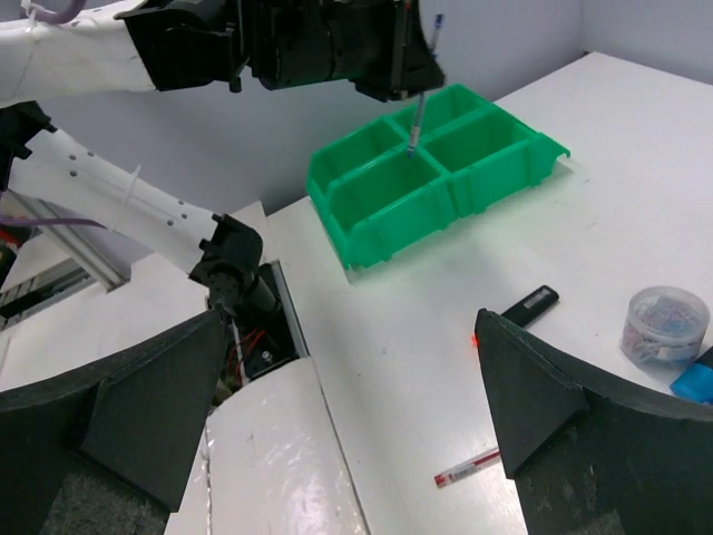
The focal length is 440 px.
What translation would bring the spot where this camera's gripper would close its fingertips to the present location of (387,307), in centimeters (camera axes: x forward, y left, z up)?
(40.2, -3.2, -3.5)

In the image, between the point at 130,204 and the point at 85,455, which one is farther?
the point at 130,204

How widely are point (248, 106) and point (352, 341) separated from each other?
1.448 ft

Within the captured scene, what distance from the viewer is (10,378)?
705 mm

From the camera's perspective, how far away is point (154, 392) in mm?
100

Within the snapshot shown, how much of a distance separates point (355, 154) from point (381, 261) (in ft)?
0.76

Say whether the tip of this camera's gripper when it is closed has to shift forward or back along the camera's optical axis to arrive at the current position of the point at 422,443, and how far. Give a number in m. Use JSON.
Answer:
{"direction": "forward", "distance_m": 0.268}

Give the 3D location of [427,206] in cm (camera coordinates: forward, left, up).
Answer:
(57.2, -8.0, 7.5)

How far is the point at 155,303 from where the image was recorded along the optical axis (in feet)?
2.34

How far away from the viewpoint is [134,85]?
0.35m

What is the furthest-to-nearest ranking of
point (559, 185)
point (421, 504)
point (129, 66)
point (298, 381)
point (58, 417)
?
point (559, 185) → point (298, 381) → point (421, 504) → point (129, 66) → point (58, 417)

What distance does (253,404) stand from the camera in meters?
0.51

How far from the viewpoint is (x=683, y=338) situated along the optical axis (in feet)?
1.16

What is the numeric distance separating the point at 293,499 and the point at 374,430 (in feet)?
0.33

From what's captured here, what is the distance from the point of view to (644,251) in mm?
482

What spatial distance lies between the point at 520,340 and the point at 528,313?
0.38 meters

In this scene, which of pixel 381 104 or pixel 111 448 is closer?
pixel 111 448

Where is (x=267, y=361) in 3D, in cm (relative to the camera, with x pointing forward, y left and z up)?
(54.3, 12.2, -12.1)

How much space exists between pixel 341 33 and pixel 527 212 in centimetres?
34.9

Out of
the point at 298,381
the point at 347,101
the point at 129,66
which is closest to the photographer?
the point at 129,66

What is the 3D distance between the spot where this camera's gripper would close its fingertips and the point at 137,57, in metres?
0.31

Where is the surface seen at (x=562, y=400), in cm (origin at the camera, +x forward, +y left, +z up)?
(8.4, -3.8, -2.7)

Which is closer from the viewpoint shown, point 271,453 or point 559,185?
point 271,453

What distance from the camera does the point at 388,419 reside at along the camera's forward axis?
446 millimetres

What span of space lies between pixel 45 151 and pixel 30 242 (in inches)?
33.33

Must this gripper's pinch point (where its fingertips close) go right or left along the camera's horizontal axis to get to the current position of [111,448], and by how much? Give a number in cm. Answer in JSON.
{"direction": "left", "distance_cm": 4.4}

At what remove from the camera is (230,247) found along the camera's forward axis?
507 millimetres
